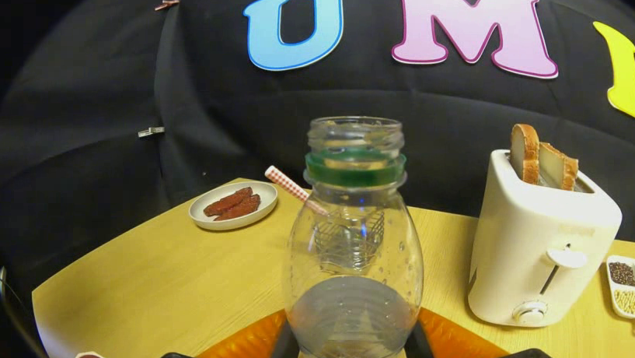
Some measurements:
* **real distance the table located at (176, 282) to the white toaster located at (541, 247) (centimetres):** 43.4
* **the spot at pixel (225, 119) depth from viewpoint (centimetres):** 76.6
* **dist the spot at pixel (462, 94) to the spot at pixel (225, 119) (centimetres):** 66.9
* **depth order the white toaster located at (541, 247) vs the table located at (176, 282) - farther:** table
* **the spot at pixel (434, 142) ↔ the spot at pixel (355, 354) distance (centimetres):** 45.3
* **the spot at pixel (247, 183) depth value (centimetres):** 60.4
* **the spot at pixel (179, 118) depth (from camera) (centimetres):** 86.7
